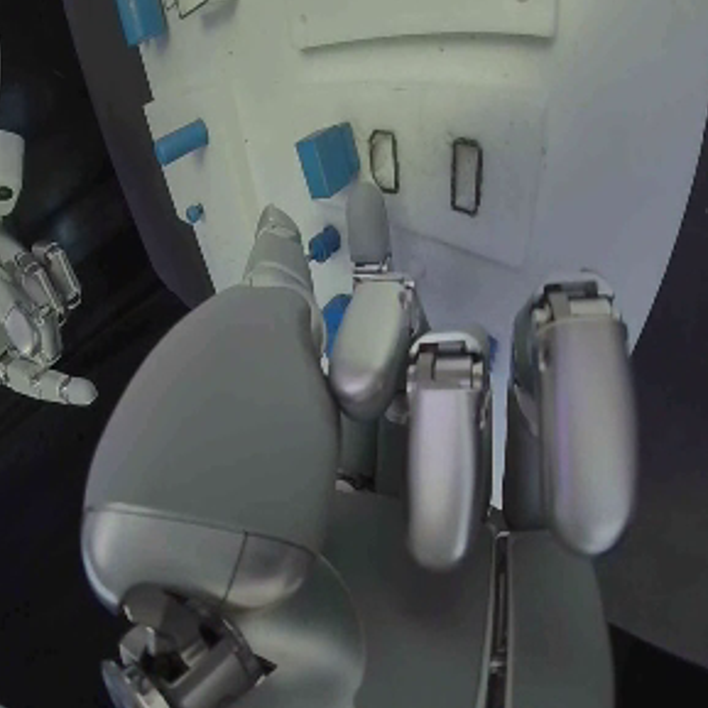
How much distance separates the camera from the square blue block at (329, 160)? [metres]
Approx. 0.127 metres.

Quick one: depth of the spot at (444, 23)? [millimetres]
Approx. 85 millimetres.

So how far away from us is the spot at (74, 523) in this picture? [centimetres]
Approx. 55.1 centimetres.

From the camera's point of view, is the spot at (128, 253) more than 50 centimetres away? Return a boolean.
True

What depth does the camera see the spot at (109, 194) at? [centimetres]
Approx. 94.2 centimetres.

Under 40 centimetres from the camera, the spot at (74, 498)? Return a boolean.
False

